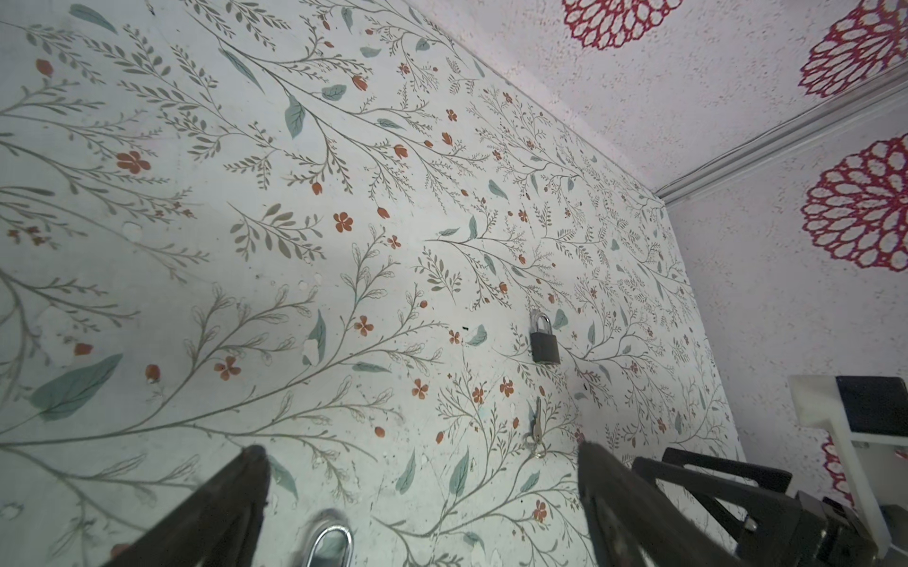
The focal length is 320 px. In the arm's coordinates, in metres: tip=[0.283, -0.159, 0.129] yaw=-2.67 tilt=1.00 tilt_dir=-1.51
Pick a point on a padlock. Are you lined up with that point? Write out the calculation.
Padlock: at (544, 343)
Where the gripper would land if it went straight down: (312, 447)
Offset right in the image ≈ 0.218 m
Offset up in the image ≈ 0.083 m
Image right, in the arm's axes = (cos(yaw), sin(yaw)) = (cos(-2.67), sin(-2.67)) = (-0.891, -0.454)
Image up, in the arm's axes = (-sin(yaw), cos(yaw)) = (0.454, -0.891)
Move = offset right * image right + offset up * image up = 0.218 * (-0.891, -0.454) + 0.083 * (0.454, -0.891) = (-0.157, -0.173) m
Goal = tip + move = (0.283, -0.159) + (-0.157, -0.173) = (0.126, -0.332) m
Length of the move = sqrt((-0.157)^2 + (-0.173)^2) = 0.234 m
Lined up (within 0.02 m)? 0.234 >= 0.02, so no
